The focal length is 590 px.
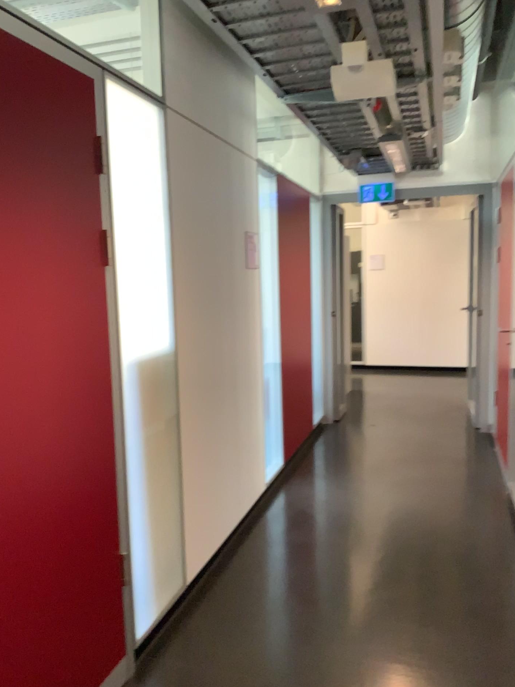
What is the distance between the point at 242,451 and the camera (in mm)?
3417

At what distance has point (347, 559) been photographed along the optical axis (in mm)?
2983

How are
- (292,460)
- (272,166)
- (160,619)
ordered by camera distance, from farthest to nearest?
(292,460) > (272,166) > (160,619)

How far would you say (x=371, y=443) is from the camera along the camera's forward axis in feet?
16.3

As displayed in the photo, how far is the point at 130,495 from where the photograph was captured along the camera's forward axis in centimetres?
217

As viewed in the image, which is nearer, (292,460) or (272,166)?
(272,166)

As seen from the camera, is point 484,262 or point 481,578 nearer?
point 481,578

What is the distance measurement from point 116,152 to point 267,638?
1.94 m

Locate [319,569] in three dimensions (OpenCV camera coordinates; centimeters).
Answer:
(30, 110, 288)

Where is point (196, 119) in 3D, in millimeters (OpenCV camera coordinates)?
(-283, -1029, 2714)

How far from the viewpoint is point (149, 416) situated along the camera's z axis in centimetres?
232

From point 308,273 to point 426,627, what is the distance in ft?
10.2

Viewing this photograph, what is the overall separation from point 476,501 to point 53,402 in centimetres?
291

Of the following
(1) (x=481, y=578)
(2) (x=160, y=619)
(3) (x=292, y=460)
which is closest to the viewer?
(2) (x=160, y=619)

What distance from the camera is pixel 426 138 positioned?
3904mm

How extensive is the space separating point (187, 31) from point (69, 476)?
6.53 feet

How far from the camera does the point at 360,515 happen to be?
11.5 ft

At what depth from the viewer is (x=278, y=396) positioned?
4161 millimetres

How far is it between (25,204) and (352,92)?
62.3 inches

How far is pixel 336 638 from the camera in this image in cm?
235

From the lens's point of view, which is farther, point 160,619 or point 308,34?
point 160,619

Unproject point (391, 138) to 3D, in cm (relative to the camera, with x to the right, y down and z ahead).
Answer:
(86, -131, 379)

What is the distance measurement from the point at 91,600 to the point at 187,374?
40.9 inches
